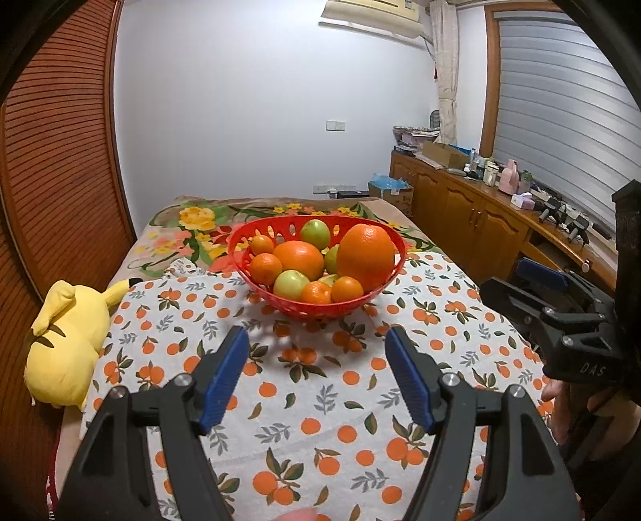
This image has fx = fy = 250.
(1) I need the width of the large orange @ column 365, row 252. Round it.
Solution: 3 inches
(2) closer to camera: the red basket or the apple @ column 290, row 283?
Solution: the apple
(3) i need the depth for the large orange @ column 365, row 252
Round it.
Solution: 11 inches
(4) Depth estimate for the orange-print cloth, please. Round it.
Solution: 9 inches
